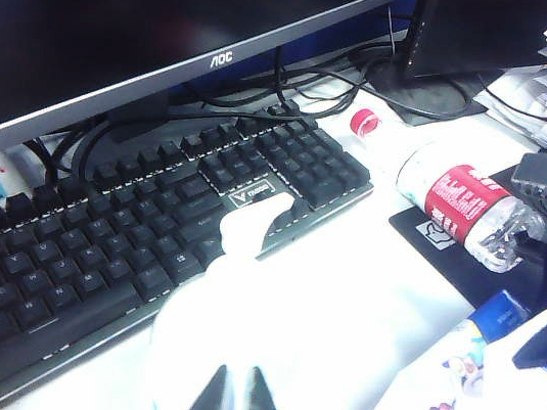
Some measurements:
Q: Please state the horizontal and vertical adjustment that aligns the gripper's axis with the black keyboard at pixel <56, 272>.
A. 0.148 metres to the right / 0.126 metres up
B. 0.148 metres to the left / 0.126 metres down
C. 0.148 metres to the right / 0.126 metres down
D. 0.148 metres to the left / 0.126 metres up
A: B
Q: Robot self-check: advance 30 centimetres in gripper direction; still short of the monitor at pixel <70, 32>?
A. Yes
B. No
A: B
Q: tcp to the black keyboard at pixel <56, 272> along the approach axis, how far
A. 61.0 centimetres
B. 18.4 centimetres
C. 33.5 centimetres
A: B
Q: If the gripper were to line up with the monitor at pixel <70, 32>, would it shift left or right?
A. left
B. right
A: A
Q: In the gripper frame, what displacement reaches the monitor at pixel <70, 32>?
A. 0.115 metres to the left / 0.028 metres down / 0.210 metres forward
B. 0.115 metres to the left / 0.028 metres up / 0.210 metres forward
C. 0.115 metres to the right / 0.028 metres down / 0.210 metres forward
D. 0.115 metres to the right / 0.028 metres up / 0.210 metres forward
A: B
